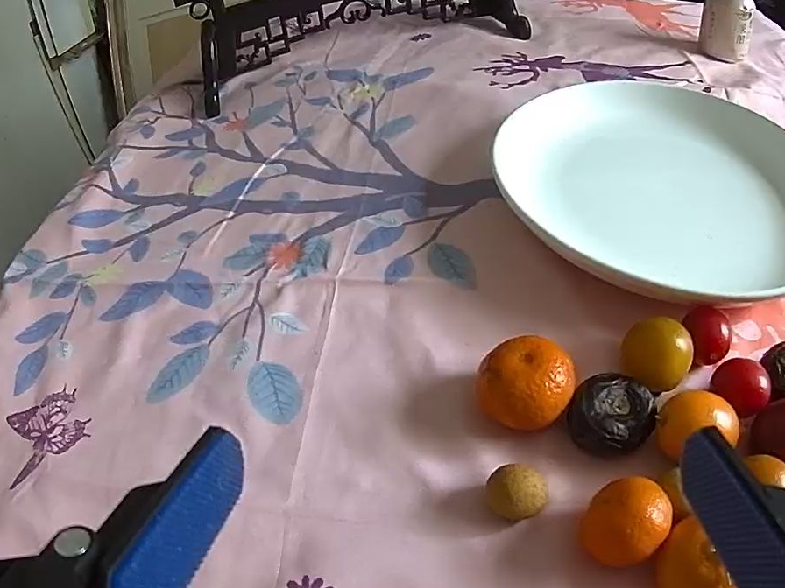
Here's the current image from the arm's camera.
If the orange at 525,382 is going to bump into the drink can at 729,7 by moving sideways, it has to move which way in the picture, right or left? Answer: right
In the OpenGL convention, where the camera looks down the negative z axis, which object has the more negative z value, the orange at 525,382 or the drink can at 729,7? Answer: the drink can
Using pixel coordinates with the origin at the top-left corner, does the drink can at 729,7 have a smaller x value than the orange at 525,382? Answer: no
